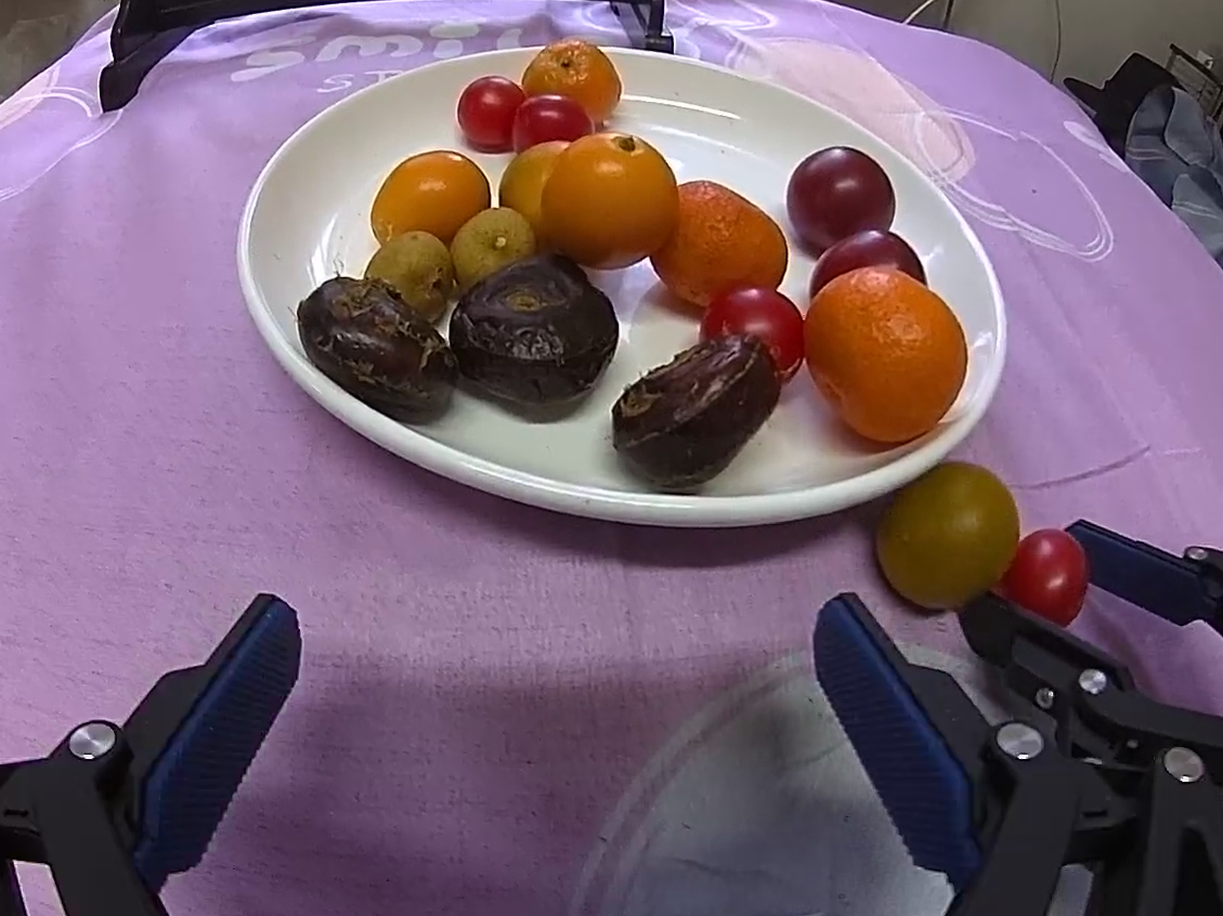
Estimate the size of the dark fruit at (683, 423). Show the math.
Actual size ≈ 3.9 cm
Opposite edges: (623, 459), (775, 369)
Size in the image = √((775 - 623)² + (459 - 369)²) = 177 px
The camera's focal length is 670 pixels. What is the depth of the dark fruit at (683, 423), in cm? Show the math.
Distance from the camera = focal length · actual size / size in the image = 670 · 3.9 / 177 = 14.8 cm
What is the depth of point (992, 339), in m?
0.170
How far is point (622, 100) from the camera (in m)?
0.285
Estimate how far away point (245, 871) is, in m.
0.104
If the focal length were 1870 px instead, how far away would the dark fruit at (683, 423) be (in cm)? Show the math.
Distance from the camera = focal length · actual size / size in the image = 1870 · 3.9 / 177 = 41.2 cm
